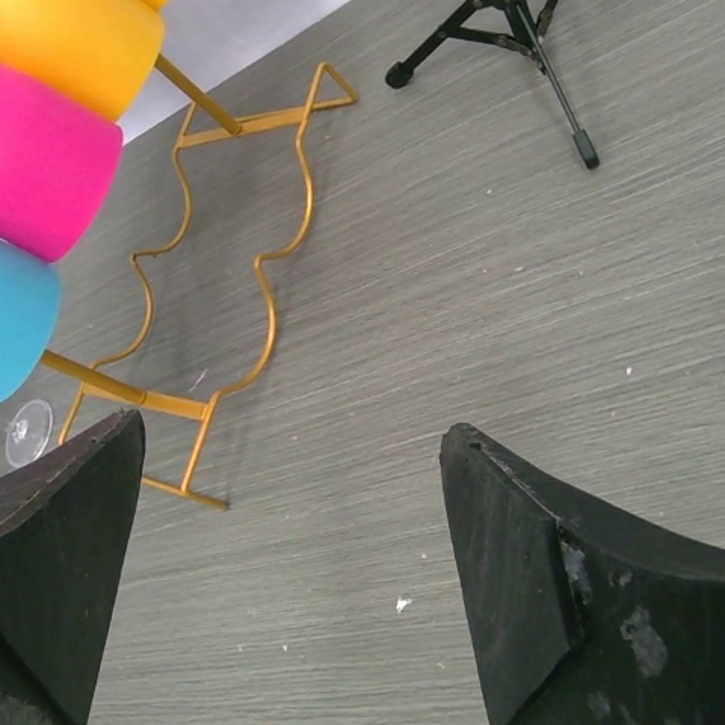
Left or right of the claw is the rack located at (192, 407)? Left
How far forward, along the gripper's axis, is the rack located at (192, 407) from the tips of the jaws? Approximately 0.176 m
